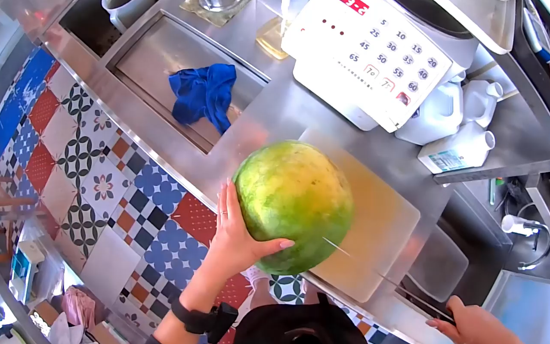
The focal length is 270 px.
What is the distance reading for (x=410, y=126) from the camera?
0.57 meters

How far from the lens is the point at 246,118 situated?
0.66m

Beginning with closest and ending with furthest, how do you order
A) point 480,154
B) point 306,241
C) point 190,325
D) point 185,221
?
point 190,325, point 306,241, point 480,154, point 185,221

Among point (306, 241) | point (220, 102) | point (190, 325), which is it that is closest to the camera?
point (190, 325)

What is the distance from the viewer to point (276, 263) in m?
0.40

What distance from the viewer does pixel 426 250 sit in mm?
819

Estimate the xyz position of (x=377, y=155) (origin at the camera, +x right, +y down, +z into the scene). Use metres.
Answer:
(0.314, -0.052, 0.769)

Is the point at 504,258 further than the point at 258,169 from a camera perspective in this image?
Yes

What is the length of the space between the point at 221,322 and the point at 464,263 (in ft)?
3.17

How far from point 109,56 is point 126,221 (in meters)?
1.07

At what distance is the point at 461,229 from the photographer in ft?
2.75

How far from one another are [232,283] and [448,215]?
46.34 inches

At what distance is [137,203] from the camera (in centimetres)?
141.5

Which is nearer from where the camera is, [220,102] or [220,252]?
[220,252]

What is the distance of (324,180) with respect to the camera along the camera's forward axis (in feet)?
1.33

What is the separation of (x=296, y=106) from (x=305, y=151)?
0.40 meters

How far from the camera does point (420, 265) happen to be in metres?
0.83

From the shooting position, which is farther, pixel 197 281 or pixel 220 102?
pixel 220 102

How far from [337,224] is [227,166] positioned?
0.31m

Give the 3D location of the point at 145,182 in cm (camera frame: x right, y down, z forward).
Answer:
(-76.5, 5.8, 142.7)

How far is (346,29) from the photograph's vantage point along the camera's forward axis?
0.29 metres

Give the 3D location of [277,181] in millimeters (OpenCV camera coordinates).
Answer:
(3, 14, 387)

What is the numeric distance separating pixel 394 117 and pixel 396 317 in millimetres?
588
